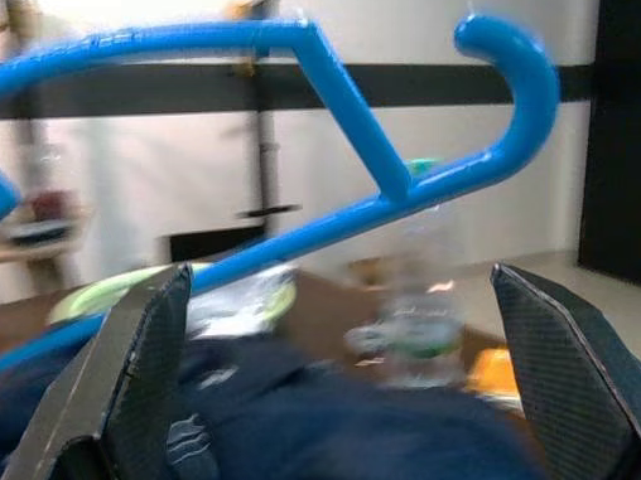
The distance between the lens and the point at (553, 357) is 9 centimeters.
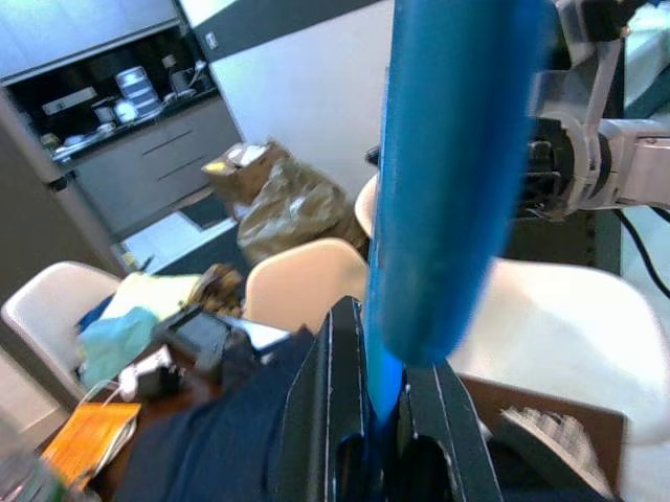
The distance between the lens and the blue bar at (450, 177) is 4 centimeters.
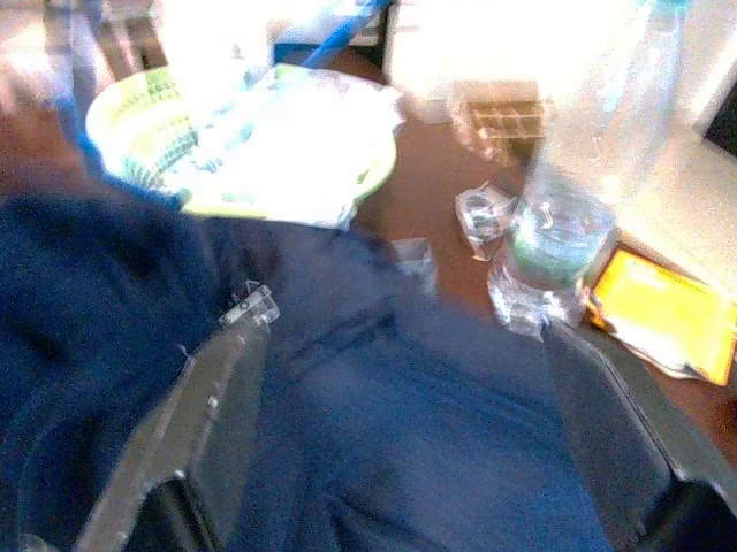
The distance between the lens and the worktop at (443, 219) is 45 centimeters.
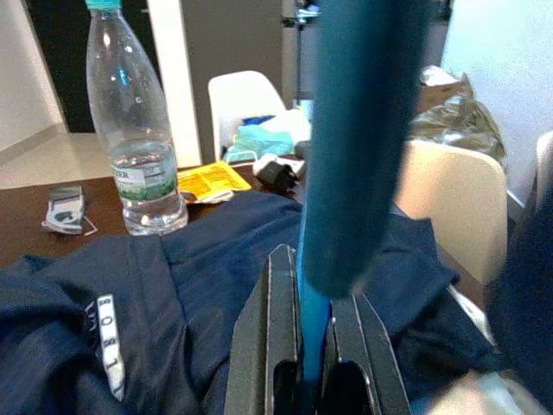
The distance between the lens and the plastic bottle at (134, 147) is 33 centimeters.
